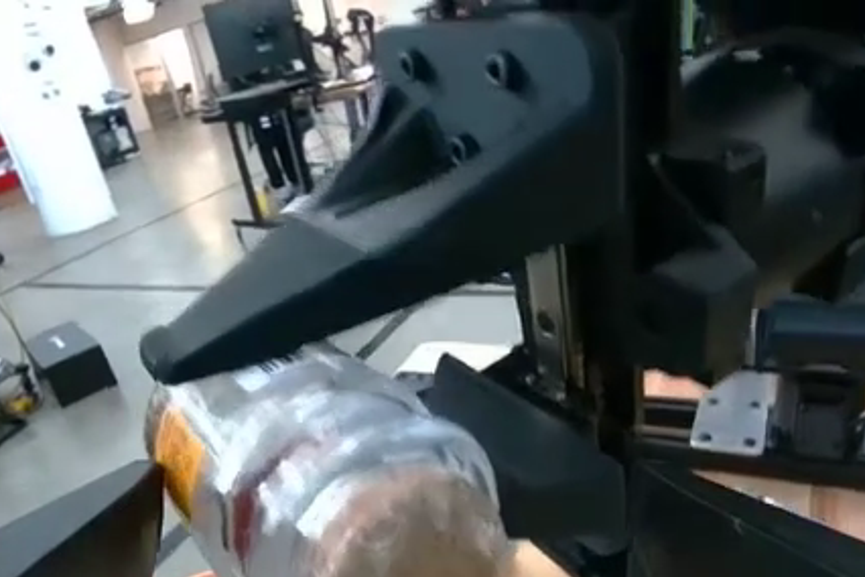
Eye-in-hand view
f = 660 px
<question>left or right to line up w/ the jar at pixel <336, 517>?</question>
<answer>left</answer>
